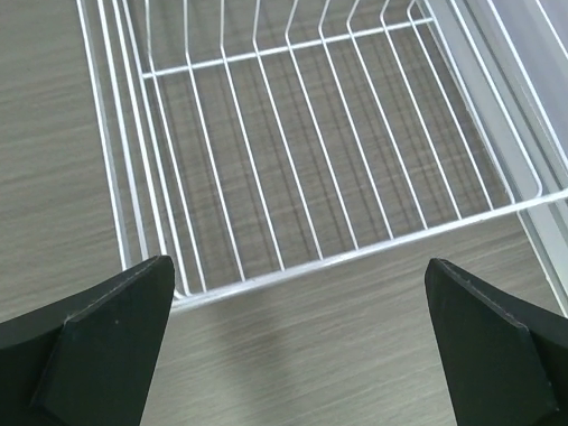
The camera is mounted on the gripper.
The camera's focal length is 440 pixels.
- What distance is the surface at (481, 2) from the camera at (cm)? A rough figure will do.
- Estimated at 46 cm.
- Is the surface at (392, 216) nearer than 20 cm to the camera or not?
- No
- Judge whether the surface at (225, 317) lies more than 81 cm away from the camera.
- No
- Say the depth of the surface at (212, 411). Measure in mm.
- 319 mm, roughly.
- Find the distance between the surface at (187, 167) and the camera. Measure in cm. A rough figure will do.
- 38 cm.
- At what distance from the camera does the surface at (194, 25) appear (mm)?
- It's roughly 422 mm from the lens.
